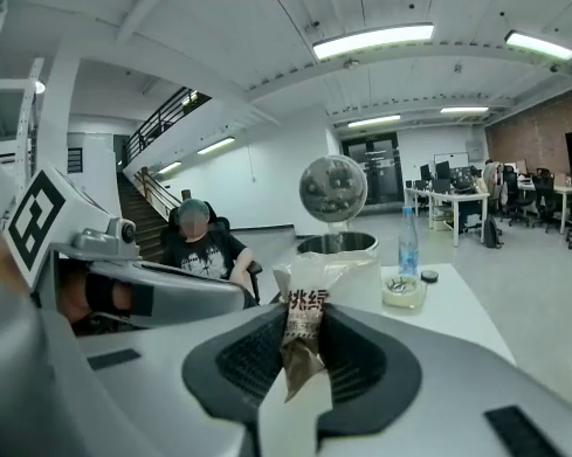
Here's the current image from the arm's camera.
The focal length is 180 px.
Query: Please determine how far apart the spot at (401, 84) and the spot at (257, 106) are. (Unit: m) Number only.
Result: 2.78
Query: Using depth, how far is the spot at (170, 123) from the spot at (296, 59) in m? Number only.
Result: 3.84
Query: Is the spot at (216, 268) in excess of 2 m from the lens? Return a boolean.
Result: false
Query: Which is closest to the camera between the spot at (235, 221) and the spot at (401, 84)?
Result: spot at (401, 84)
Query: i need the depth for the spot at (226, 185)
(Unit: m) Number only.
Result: 4.72
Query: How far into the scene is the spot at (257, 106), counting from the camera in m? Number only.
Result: 2.88
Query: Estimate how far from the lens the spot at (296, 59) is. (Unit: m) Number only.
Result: 1.82
